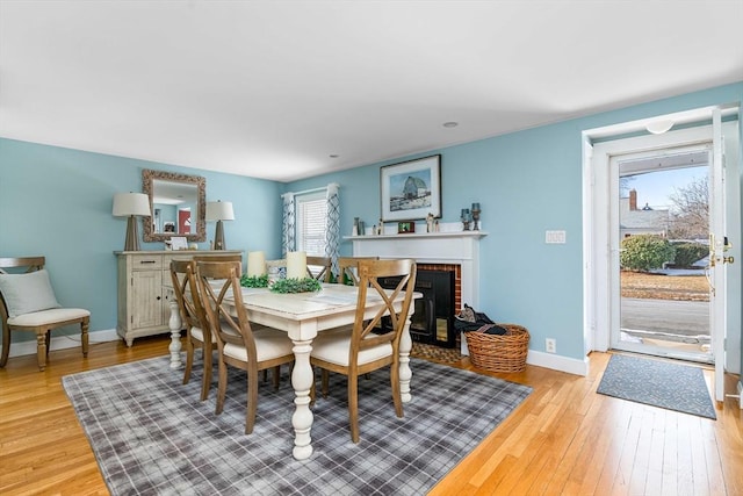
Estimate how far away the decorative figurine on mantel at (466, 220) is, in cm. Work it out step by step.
Edge pixels: (465, 208), (465, 230)
Physical size ≈ 23.3 cm
Size in the image = 230 − 208 = 22 px
Focal length ≈ 360 px
Distance from the camera = focal length × physical size / size in the image = 360 × 23.3 / 22 = 381.3 cm
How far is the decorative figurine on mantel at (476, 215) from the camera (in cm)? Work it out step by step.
Edge pixels: (476, 202), (476, 230)
Physical size ≈ 28.3 cm
Size in the image = 230 − 202 = 28 px
Distance from the camera = focal length × physical size / size in the image = 360 × 28.3 / 28 = 363.9 cm
